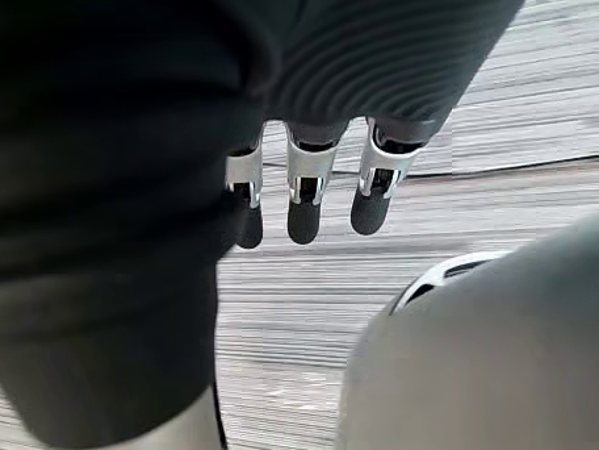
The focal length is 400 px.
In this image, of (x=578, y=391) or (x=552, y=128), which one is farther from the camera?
(x=552, y=128)

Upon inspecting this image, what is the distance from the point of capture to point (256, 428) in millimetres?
540

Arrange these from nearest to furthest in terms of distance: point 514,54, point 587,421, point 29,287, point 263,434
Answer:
point 29,287 → point 587,421 → point 263,434 → point 514,54

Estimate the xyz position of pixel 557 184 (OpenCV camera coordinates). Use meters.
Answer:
(0.334, -0.050, 0.546)

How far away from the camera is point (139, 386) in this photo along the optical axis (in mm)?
58

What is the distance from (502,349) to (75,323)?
0.572ft

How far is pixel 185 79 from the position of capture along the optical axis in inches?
2.00

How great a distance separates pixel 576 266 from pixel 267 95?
0.543ft

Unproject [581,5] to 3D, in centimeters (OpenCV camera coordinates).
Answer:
(40.5, -31.3, 63.1)

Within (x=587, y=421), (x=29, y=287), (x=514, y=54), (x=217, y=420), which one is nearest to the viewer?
(x=29, y=287)

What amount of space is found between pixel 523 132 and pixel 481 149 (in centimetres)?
5.6

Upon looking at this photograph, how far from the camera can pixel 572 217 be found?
0.525m

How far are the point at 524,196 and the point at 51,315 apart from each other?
0.603m

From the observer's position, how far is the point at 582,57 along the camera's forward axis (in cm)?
60.1

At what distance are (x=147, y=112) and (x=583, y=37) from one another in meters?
0.743

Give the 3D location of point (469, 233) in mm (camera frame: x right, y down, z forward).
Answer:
(229, 14, 555)

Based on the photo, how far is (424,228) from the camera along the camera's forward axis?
0.575 metres

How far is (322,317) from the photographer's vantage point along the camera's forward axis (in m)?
0.571

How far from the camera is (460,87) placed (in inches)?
3.78

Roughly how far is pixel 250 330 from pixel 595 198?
0.492 meters

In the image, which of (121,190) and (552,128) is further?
(552,128)

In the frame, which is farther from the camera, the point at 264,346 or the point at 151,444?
the point at 264,346

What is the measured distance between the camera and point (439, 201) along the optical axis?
1.915ft
